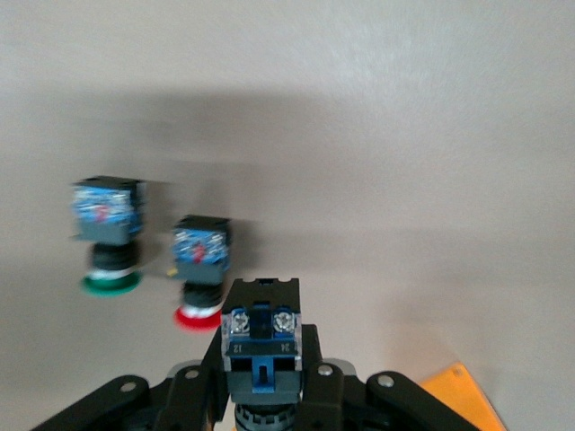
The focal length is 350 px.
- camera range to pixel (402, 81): 21.5cm
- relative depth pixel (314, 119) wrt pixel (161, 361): -7.3cm
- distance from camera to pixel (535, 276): 26.1cm
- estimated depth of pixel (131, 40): 21.0cm
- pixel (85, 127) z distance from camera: 22.9cm
